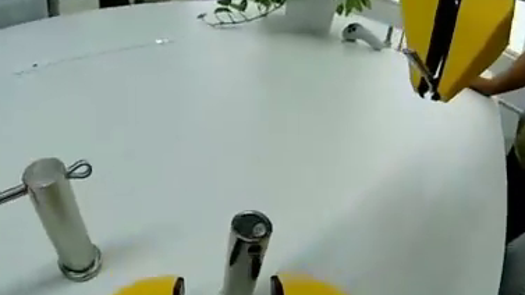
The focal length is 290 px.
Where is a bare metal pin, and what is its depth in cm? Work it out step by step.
Pixel: (244, 262)
Opposite edges: (225, 262), (261, 269)
Size in pixels = √((261 - 225)² + (269 - 262)²) = 37 px
Real size ≈ 1.3 cm
Distance = focal length · real size / size in pixels = 290 · 1.3 / 37 = 10.2 cm
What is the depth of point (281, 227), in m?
0.174
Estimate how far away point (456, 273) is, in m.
0.138
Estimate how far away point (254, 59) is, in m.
0.461
